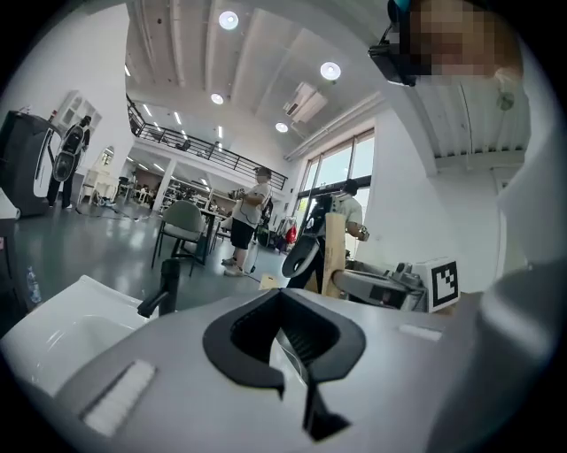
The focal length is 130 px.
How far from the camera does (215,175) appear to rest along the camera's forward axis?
549.6cm

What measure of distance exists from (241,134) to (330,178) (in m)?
4.878

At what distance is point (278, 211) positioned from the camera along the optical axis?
658.6 cm

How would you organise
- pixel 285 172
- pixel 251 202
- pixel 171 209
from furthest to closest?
pixel 285 172 > pixel 251 202 > pixel 171 209

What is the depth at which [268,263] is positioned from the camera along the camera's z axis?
3127mm

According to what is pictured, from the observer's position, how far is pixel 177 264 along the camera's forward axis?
240 mm

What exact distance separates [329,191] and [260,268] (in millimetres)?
3208

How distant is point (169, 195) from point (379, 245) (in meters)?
7.364

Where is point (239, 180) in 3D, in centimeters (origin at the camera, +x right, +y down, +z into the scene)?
(-179.5, -198.1, 580.1)

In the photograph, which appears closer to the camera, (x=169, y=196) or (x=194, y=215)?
(x=194, y=215)

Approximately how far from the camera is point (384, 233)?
2046 millimetres

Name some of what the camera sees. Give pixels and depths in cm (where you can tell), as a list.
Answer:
- chair (182, 225): 114.7 cm
- black tap (168, 291): 21.7 cm
- sink (53, 341)
- standing person (258, 212): 194.4 cm

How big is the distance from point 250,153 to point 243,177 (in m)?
1.431

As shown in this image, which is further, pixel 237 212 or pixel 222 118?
pixel 222 118

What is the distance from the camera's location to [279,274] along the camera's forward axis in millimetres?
2518

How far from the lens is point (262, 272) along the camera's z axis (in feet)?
7.665

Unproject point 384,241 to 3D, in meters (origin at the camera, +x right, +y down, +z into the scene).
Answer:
(1.881, 0.316, 2.006)

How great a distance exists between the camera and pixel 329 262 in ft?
0.650
